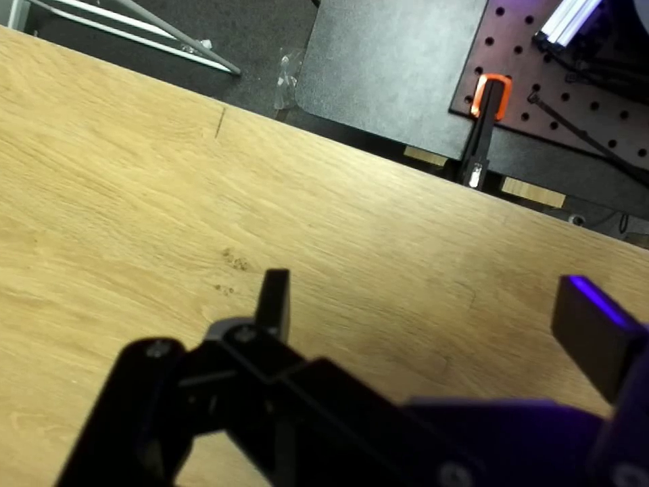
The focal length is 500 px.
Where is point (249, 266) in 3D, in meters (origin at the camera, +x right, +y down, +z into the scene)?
(-0.061, 0.019, 0.405)

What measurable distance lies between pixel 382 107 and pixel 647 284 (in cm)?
25.5

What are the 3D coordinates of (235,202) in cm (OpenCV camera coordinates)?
(-7.2, -3.3, 39.9)

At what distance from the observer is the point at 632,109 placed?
413mm

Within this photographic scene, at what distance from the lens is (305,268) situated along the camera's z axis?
399 millimetres

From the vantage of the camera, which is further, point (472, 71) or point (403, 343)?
point (472, 71)

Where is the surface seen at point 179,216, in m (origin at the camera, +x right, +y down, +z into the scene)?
(-0.119, -0.023, 0.407)

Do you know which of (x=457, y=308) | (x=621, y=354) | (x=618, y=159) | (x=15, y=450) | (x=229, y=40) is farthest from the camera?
(x=229, y=40)

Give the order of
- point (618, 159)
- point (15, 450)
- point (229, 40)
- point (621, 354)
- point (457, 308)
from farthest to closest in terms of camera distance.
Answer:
point (229, 40) → point (15, 450) → point (618, 159) → point (457, 308) → point (621, 354)

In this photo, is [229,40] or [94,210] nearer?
[94,210]

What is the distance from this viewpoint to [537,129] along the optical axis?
42.3 centimetres

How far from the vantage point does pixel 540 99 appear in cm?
42.0

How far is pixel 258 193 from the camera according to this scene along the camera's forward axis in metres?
0.396

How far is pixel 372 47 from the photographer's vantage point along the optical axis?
1.471ft

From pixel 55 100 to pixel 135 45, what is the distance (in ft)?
3.228

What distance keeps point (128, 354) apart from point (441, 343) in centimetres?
32.1

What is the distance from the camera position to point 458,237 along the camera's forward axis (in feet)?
1.245

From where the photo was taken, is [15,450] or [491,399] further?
[15,450]

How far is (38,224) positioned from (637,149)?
1.670 feet

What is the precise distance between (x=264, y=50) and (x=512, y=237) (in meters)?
1.027

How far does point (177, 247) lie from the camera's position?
41.1 cm

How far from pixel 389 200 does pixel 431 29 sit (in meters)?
0.171

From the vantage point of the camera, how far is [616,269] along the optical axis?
0.368 meters
